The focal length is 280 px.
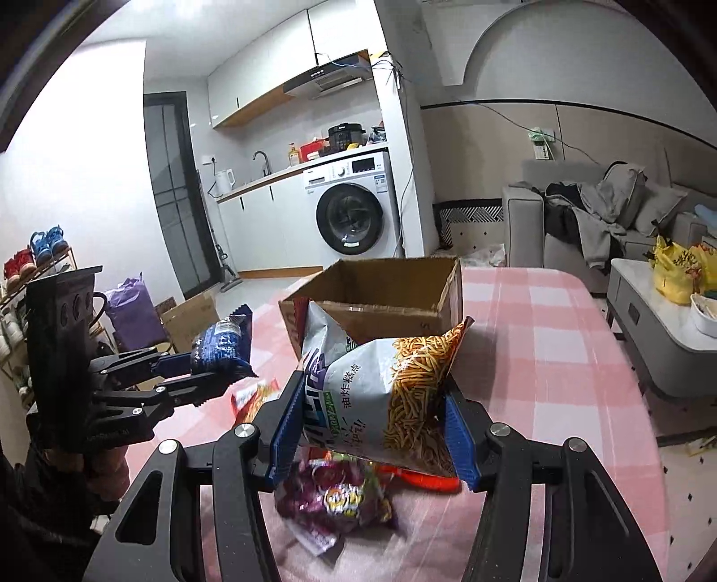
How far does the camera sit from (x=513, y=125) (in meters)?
1.716

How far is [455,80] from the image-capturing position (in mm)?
1691

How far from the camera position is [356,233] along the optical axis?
203.3 centimetres

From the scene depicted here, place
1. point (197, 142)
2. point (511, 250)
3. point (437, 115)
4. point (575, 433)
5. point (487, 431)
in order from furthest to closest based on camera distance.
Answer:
point (197, 142)
point (437, 115)
point (511, 250)
point (575, 433)
point (487, 431)

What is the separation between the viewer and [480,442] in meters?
0.073

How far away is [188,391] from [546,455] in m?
0.189

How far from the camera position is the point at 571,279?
1.646 feet

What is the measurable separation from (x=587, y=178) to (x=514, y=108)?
850 millimetres

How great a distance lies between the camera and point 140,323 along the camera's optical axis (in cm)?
109.7

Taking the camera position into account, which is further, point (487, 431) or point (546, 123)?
point (546, 123)

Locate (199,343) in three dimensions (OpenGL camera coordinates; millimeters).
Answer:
(-126, -25, -174)

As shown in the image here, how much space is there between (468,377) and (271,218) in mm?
2529

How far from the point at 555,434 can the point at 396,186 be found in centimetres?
184.5

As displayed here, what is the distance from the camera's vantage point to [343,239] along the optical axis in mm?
2049

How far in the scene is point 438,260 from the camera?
0.402 meters

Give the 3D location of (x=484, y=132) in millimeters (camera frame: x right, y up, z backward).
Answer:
(975, 1518, -1855)

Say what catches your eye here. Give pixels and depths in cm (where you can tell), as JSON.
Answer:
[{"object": "purple packet", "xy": [341, 497], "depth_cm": 16.9}, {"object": "box", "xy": [381, 291], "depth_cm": 47.0}, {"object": "low white table", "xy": [663, 313]}]

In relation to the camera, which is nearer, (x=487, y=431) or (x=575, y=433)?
(x=487, y=431)
